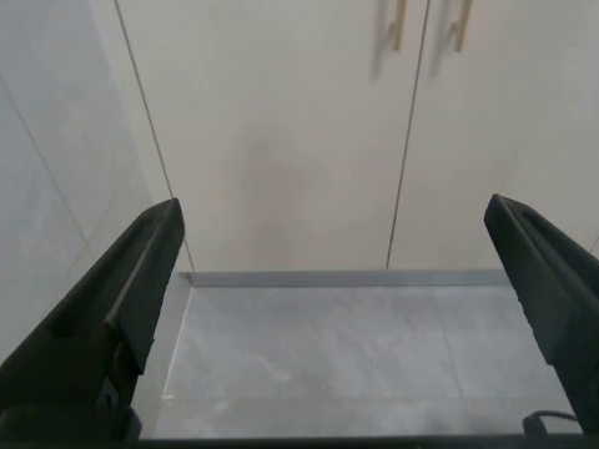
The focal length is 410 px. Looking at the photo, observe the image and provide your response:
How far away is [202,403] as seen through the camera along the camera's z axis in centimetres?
74.4

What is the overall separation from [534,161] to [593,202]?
16.6cm

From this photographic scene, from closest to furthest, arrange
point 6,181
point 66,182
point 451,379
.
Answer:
point 6,181
point 66,182
point 451,379

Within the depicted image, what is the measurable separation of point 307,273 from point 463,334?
1.145ft

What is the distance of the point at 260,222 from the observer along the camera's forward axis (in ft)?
2.46

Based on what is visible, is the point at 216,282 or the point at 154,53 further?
the point at 216,282

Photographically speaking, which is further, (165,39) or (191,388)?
(191,388)

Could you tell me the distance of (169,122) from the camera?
617 mm

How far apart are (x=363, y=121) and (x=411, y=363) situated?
47.9 centimetres

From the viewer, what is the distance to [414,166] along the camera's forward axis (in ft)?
2.16

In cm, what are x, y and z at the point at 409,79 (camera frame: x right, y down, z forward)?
(15.3, -20.2, 56.4)

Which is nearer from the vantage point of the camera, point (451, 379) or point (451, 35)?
point (451, 35)

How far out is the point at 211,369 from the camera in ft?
2.59

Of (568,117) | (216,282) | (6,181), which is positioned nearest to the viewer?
(6,181)

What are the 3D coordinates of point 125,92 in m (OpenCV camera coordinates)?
(-0.244, -0.185, 0.577)

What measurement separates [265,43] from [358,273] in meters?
0.53

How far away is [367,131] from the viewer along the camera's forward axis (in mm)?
619

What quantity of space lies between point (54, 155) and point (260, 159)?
0.964ft

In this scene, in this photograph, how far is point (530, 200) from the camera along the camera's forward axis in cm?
70.7

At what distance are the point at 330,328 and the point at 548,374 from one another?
0.43m

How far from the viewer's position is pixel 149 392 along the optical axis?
0.70m

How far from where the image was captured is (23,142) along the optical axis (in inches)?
15.71

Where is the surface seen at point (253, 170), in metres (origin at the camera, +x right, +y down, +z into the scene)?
(-0.074, -0.089, 0.670)
